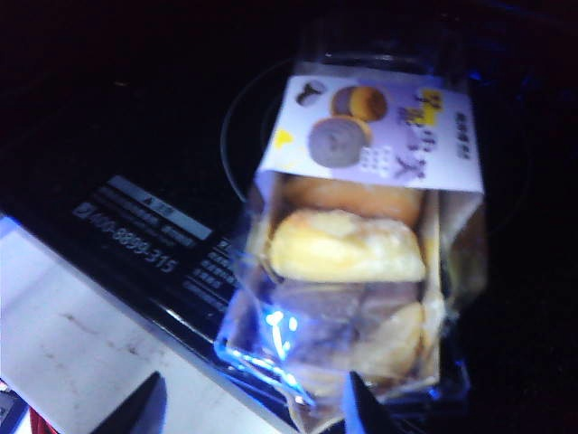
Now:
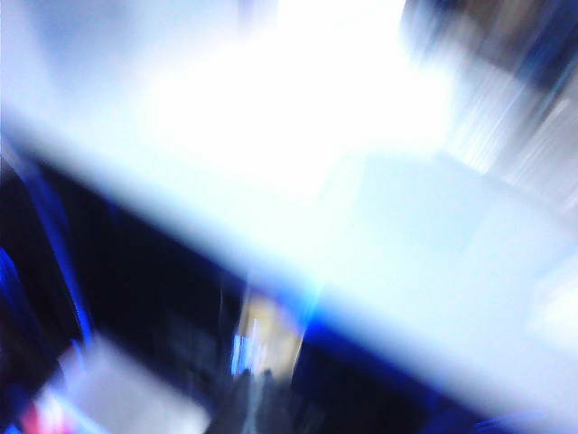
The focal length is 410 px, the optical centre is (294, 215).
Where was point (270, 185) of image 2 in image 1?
out of view
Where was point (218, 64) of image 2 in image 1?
out of view
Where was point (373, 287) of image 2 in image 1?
out of view
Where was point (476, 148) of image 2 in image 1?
out of view
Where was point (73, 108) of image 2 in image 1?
out of view
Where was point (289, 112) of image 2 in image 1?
out of view
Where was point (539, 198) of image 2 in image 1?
out of view
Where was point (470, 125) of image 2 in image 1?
out of view
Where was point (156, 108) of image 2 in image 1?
out of view
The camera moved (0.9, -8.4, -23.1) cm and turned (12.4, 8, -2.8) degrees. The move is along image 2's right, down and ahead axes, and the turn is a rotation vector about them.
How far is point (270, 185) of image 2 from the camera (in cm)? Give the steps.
Match in image 1: out of view, so can't triangulate
Depth ≈ 24.2 cm
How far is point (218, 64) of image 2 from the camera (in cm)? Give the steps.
Match in image 1: out of view, so can't triangulate
Depth ≈ 32.9 cm
